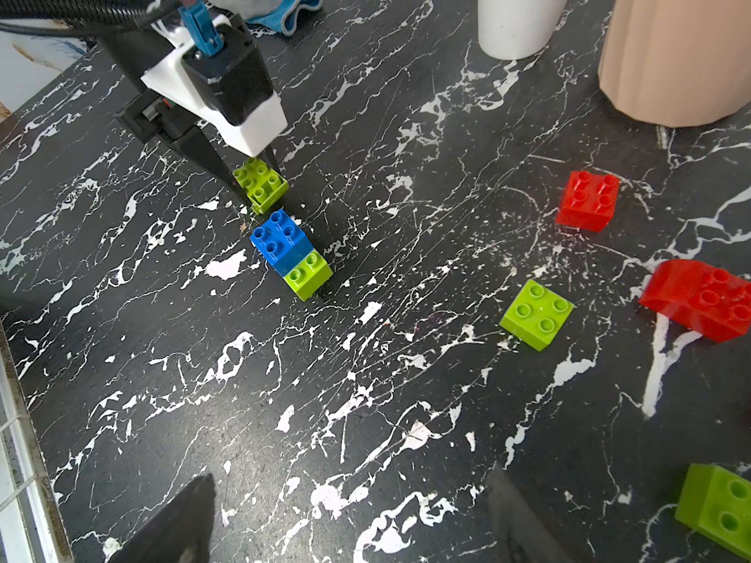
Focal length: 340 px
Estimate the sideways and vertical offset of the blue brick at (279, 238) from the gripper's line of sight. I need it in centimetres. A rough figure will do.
left 5 centimeters; up 2 centimeters
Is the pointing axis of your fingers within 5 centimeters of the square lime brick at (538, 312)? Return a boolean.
false
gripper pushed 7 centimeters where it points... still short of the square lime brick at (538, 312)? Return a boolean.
true
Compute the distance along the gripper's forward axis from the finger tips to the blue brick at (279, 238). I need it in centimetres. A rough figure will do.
~17 centimeters
